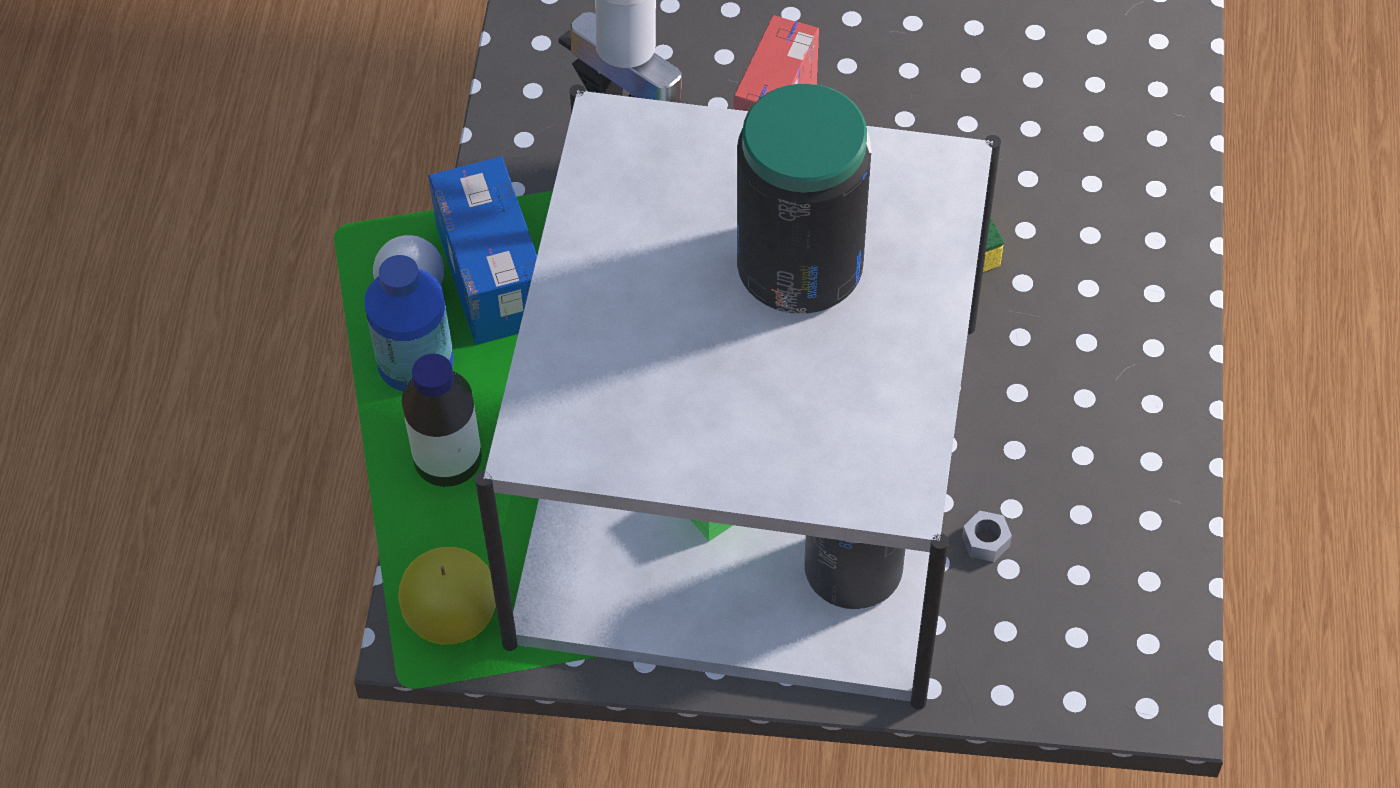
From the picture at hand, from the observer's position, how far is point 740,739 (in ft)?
8.988

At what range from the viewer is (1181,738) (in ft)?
6.284

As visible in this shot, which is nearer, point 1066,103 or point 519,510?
point 519,510

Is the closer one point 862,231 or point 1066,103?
point 862,231

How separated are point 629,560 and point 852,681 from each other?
7.62 inches

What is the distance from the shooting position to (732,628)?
6.391 ft

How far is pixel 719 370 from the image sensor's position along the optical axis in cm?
180.1

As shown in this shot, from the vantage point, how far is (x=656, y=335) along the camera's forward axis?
181.7cm

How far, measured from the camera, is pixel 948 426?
1775 millimetres

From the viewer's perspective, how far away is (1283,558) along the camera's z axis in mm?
2847

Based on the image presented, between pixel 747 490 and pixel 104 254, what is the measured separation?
1.536 m

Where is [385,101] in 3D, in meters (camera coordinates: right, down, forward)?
(-0.383, -0.356, 3.199)

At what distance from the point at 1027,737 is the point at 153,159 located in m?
1.618

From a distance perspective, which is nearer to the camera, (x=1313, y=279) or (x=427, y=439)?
(x=427, y=439)

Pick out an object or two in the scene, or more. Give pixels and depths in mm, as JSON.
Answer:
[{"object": "jar", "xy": [802, 198], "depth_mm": 1709}]

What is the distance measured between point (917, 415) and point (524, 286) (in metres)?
0.411

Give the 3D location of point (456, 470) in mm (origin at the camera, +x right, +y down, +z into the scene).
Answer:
(-187, 59, 2019)

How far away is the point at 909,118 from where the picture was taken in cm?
222.5
